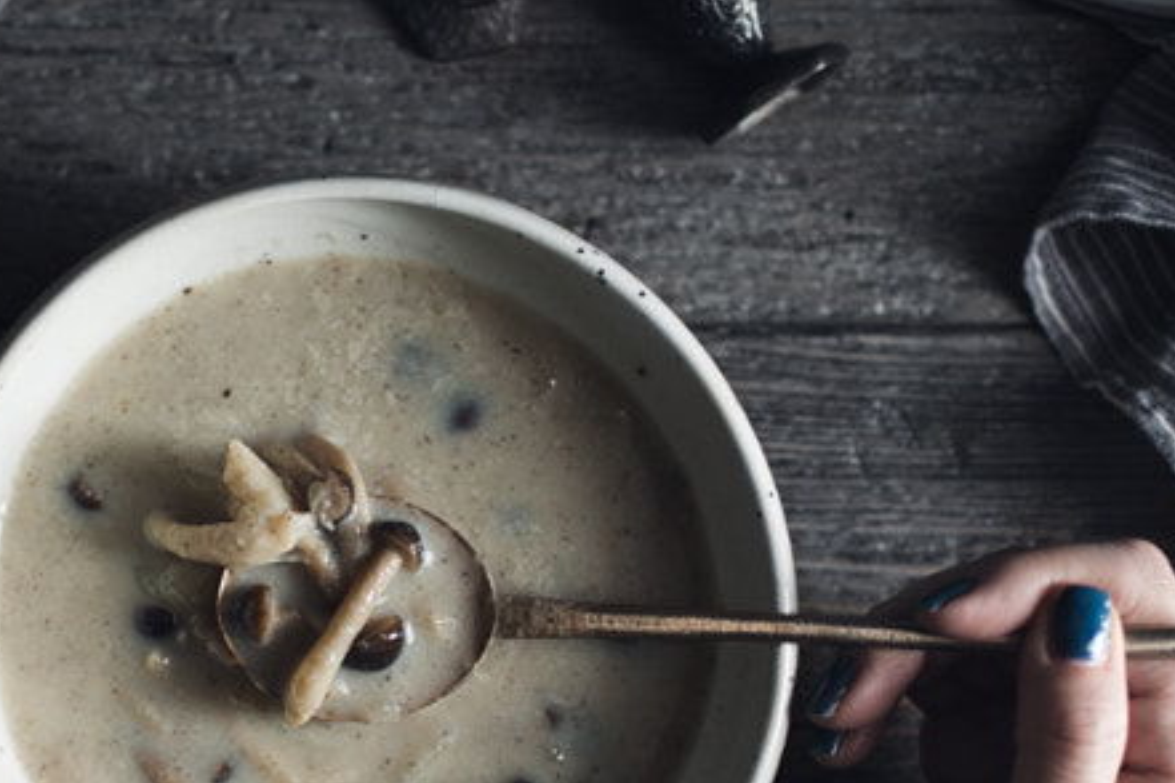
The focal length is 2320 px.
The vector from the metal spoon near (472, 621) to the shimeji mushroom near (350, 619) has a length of 1 in.
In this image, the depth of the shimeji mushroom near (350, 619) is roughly 17 in.
